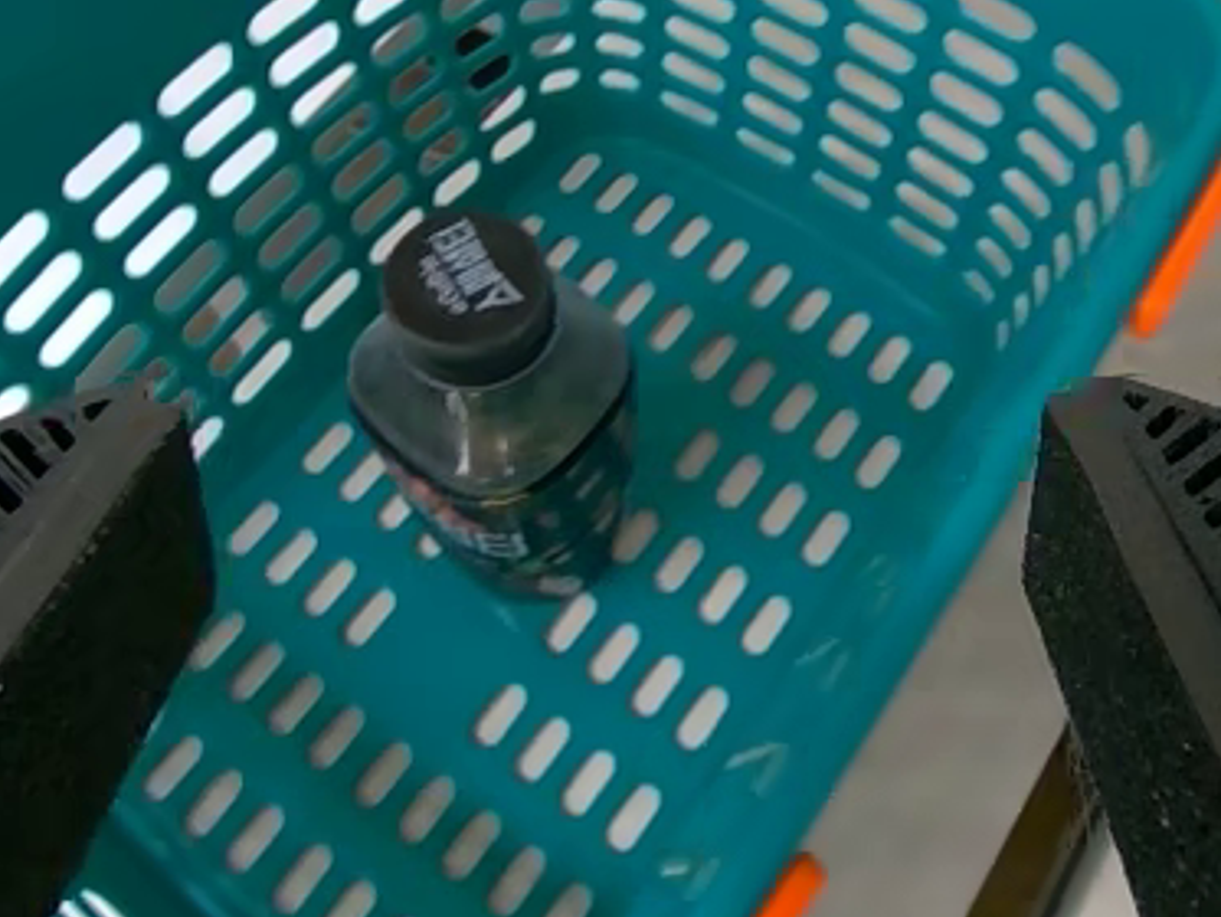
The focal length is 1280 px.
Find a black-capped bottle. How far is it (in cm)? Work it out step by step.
Position in the image: (502, 417)
Edge pixels: (408, 493), (601, 306)
Size in pixels = sqrt((601 - 408)**2 + (493 - 306)**2) = 269 px
Actual size ~ 7.0 cm
Depth = focal length * actual size / size in pixels = 1280 * 7.0 / 269 = 33.3 cm
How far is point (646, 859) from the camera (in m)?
0.39
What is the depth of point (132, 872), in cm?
38.0
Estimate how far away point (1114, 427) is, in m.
0.11
